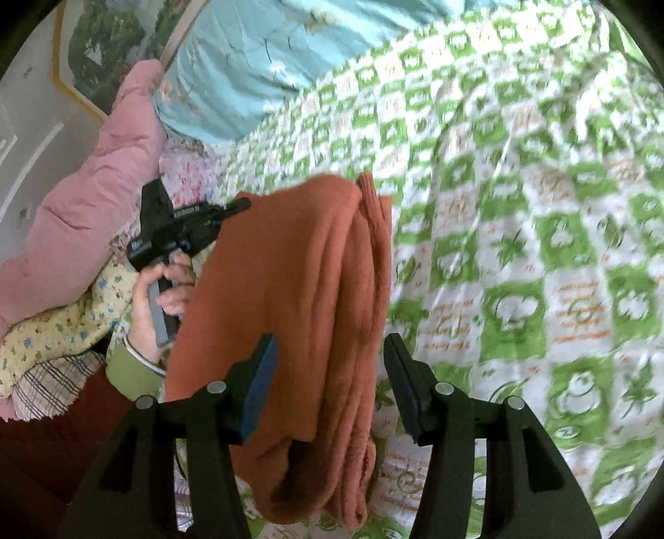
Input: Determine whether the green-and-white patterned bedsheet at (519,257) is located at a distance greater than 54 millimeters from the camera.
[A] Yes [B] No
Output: A
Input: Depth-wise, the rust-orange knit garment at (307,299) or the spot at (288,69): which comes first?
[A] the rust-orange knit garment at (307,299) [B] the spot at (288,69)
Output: A
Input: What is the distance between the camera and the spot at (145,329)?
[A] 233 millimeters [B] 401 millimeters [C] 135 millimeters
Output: A
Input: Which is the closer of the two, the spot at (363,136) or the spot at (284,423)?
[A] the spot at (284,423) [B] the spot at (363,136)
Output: A
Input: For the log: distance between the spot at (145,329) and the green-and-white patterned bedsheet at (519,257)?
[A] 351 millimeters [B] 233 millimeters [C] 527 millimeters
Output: A
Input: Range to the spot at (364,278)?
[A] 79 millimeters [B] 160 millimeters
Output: B
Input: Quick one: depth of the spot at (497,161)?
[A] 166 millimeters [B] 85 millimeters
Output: A
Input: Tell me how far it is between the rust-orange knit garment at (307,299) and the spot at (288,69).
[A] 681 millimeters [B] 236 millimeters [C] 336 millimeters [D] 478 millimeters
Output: D
